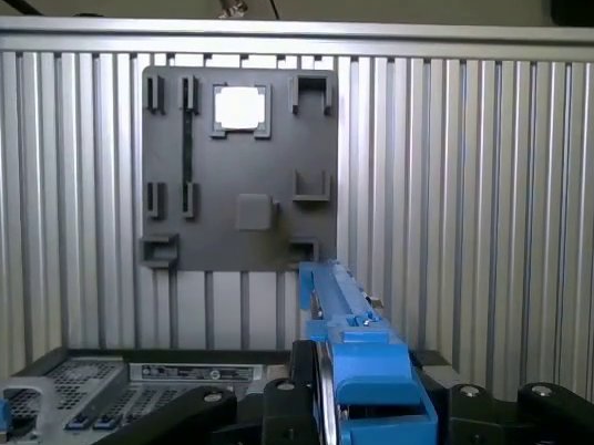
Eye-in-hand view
[request] Please estimate how far the disk at pixel (357, 397) lies from the spot at pixel (259, 214). Roughly is fine. Write numbers in words.
[reply] Two hundred thirty-nine millimetres.
[request] Check whether the distance from the camera to the disk at pixel (357, 397) is below 200 millimetres. Write 1 for yes and 0 for no.
[reply] 1
[request] Is the spot at pixel (528, 215) or the spot at pixel (259, 214) the nearer one?
[reply] The spot at pixel (259, 214).
[request] Please identify which of the spot at pixel (358, 323) and the spot at pixel (554, 153) is nearest the camera.
[reply] The spot at pixel (358, 323).
[request] Estimate how far from the lens the spot at pixel (389, 224) is. Roughly is fine. Write numbers in words.
[reply] Four hundred eighty-six millimetres.
[request] depth of the spot at pixel (349, 115)
Roughly is fine. Write numbers in words.
[reply] Four hundred eighty-seven millimetres.
[request] Determine the distance from the spot at pixel (349, 115) to the spot at pixel (389, 224). Roughly is fine. Write numbers in words.
[reply] One hundred twenty-eight millimetres.
[request] Report the point-to-point distance between the spot at pixel (554, 153) and the spot at pixel (528, 215). Roughly is fine. Write numbers in words.
[reply] Seventy-six millimetres.
